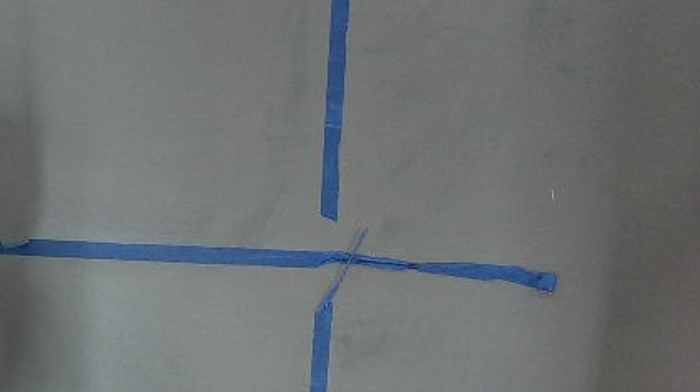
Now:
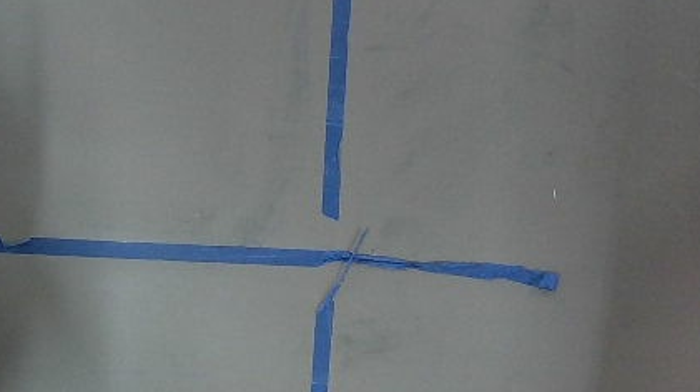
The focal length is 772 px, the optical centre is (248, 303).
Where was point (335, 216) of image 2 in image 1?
[333, 217]
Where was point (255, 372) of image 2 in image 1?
[253, 374]
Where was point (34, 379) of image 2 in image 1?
[33, 380]
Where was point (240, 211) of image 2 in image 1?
[238, 213]
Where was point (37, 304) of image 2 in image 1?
[36, 306]
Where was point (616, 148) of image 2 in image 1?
[613, 149]
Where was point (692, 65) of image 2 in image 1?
[690, 66]
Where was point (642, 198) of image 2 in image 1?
[640, 199]
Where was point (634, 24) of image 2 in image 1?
[631, 25]
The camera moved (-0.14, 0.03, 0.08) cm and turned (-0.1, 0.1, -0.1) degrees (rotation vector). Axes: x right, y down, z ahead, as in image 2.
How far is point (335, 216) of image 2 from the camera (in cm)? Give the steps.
Match in image 1: (333, 217)
Lens distortion: small
With the camera's turn undone = (333, 217) rotated by (0.1, -0.1, 0.1) degrees = (332, 216)
Shift in x = 332 - 335 = -3 px, too small to triangulate
Depth ≈ 44.3 cm
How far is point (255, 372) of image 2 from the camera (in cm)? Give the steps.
Match in image 1: (253, 374)
Lens distortion: small
With the camera's turn undone = (253, 374) rotated by (0.1, -0.1, 0.1) degrees = (252, 373)
Shift in x = 252 - 255 = -3 px, too small to triangulate
Depth ≈ 45.5 cm
